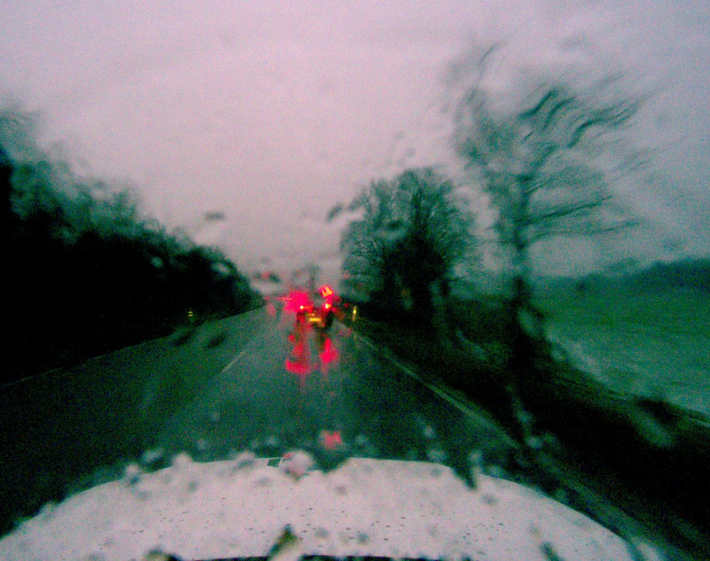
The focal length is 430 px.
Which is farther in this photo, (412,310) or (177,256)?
(412,310)

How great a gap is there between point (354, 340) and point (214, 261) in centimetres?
3112

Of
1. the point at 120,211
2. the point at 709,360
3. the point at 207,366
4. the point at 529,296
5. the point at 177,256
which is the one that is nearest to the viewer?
the point at 207,366

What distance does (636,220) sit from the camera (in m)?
11.0

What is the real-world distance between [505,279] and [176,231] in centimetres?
3436

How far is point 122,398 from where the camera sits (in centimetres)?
613

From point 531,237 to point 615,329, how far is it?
141ft

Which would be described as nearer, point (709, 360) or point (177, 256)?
point (709, 360)

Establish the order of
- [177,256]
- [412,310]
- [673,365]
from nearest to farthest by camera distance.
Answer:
[673,365]
[177,256]
[412,310]

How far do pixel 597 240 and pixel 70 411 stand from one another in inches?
402

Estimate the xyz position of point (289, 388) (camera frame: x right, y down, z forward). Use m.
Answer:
(-1.11, 1.77, 6.94)

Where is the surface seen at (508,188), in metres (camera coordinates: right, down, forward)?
(3.92, -2.36, 12.06)

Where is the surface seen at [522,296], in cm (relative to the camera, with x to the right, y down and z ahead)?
(423, 44, 1188)

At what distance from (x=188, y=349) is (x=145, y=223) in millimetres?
15044

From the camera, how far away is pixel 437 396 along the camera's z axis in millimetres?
6953

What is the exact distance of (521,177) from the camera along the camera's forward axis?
37.3ft

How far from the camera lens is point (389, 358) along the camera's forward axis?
10.8m

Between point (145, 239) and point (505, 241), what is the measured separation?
81.3ft

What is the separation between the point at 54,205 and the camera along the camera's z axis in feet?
52.3

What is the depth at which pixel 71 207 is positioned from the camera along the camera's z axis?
1941 cm

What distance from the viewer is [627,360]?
2790cm

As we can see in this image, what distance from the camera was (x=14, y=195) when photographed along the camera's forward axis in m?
14.9

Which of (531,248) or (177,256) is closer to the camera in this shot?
(531,248)
